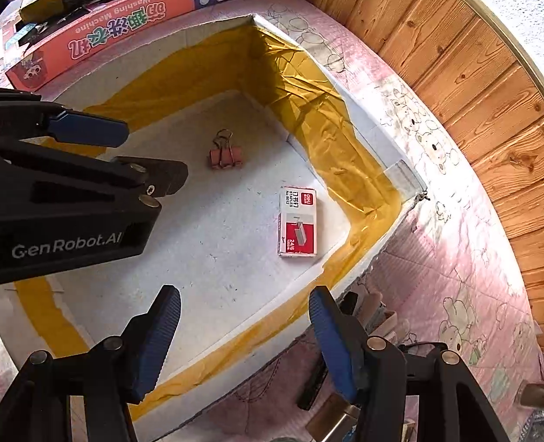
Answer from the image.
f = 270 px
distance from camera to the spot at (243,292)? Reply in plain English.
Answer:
Depth: 25.7 cm.
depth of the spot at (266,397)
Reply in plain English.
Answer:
Depth: 23.3 cm.
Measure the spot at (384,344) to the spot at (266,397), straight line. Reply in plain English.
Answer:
~21.0 cm
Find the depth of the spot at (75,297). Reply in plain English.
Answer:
It's roughly 21.6 cm from the lens.
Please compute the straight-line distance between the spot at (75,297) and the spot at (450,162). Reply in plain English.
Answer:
It's about 54.7 cm.
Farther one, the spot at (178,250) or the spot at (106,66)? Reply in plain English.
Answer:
The spot at (178,250) sits farther back.
